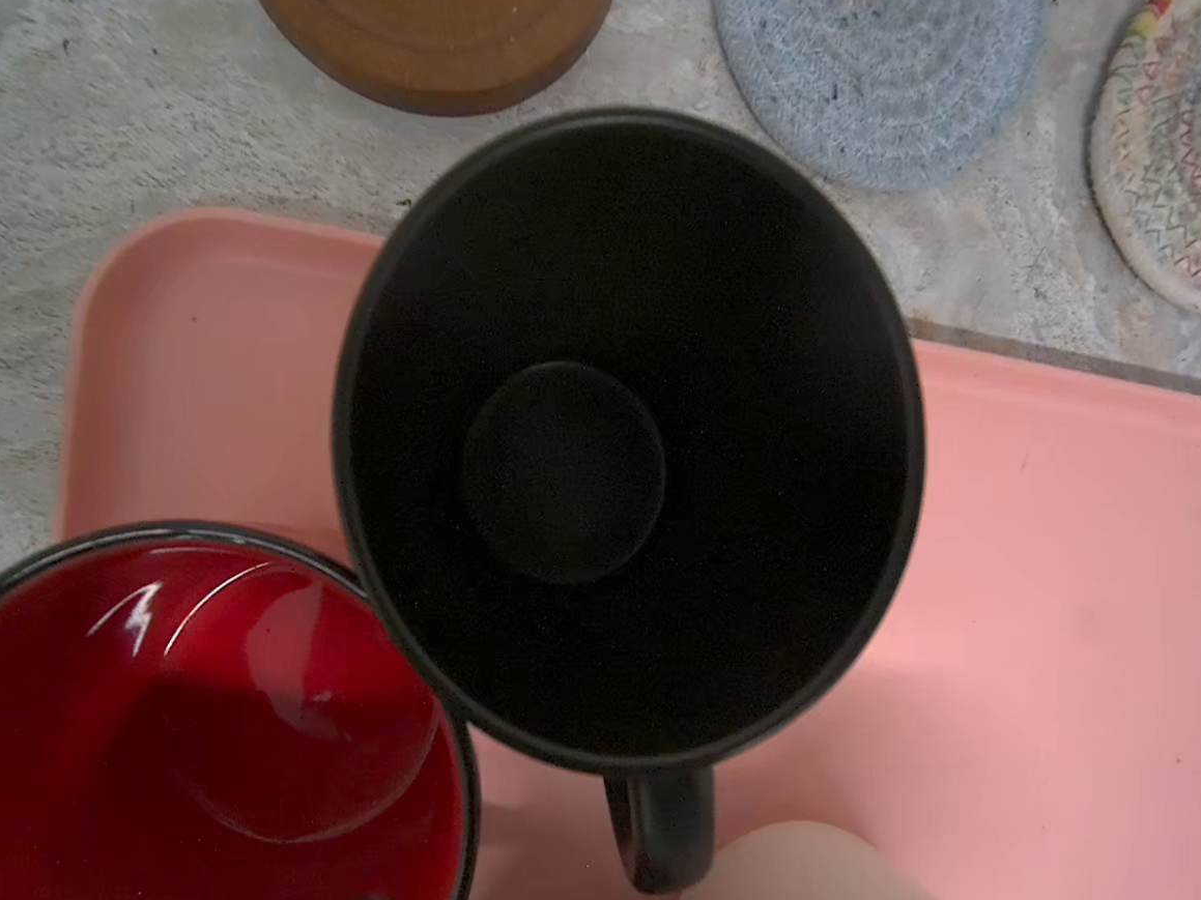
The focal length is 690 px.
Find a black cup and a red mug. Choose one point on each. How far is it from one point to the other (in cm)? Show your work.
Black cup: pixel (631, 419), depth ≈ 19.3 cm
Red mug: pixel (168, 760), depth ≈ 17.7 cm
Gap across the image ≈ 14.4 cm
Depth gap = 19.3 − 17.7 = 1.6 cm
Distance = √(gap across the image² + depth gap²) = √(14.4² + 1.6²) = 14.5 cm
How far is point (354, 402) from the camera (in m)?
0.10
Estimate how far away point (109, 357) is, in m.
0.18
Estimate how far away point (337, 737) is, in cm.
18.6
